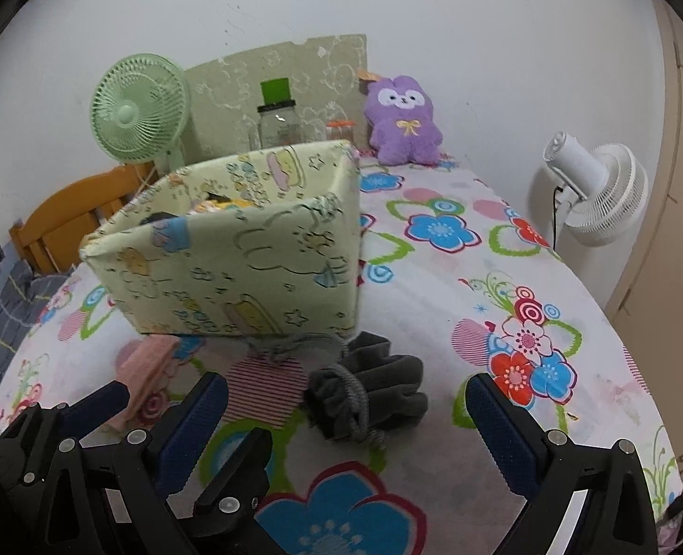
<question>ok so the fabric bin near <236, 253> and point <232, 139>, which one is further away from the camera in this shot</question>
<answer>point <232, 139></answer>
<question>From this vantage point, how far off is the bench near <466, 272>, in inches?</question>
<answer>9.1 in</answer>
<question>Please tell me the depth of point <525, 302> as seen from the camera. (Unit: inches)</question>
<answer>7.7 in</answer>
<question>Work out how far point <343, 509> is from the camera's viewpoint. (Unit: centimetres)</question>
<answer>10.3 cm</answer>
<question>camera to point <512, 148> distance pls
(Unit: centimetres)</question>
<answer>59.0 cm</answer>
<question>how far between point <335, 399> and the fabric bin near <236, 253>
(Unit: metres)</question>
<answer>0.090 m</answer>
